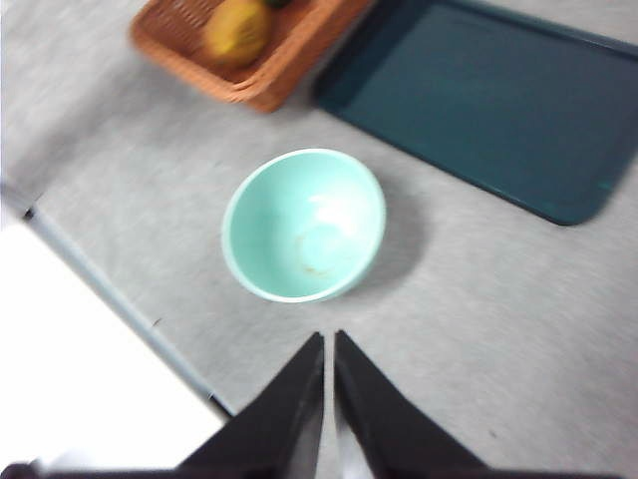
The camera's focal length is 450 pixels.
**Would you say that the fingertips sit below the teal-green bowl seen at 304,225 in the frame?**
Yes.

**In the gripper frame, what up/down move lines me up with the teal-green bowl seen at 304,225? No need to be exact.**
Move 6 centimetres down.

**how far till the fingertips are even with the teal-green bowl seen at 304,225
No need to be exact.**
26 centimetres more.

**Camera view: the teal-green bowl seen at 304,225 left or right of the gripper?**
Left, judging by the image.

